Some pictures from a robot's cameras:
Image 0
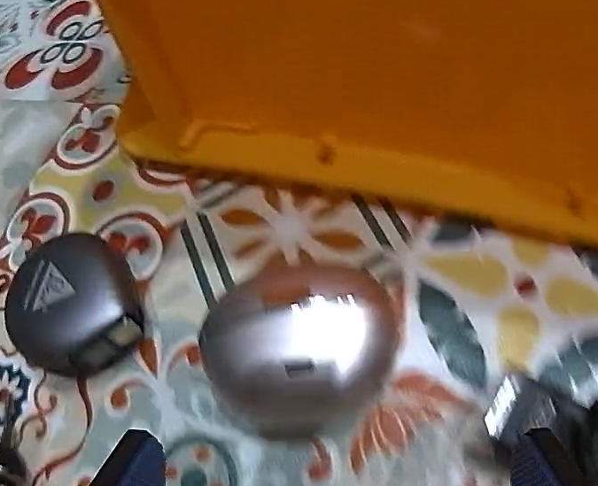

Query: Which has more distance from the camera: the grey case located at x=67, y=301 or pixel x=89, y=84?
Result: Pixel x=89, y=84, by depth.
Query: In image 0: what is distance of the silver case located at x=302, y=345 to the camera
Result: About 0.158 metres from the camera.
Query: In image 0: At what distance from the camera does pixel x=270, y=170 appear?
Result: I'd estimate 0.208 metres.
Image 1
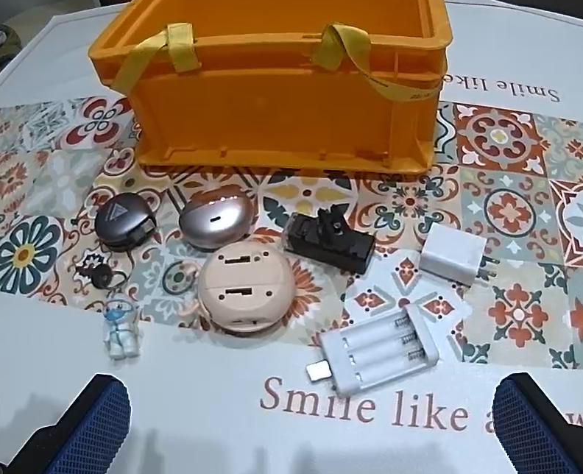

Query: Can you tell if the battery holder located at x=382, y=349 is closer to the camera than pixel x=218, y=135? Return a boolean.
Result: true
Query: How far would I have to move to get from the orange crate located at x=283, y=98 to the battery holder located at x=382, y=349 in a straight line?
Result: It's about 0.209 metres.
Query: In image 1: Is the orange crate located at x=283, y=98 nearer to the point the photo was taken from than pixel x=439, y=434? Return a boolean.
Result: false
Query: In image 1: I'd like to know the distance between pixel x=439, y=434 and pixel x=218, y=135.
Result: Just about 0.314 metres.
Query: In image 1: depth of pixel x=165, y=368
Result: Maybe 0.327 metres.
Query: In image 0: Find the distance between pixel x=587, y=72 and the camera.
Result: Roughly 0.131 metres from the viewpoint.
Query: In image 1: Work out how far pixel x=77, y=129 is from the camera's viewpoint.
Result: About 0.514 metres from the camera.
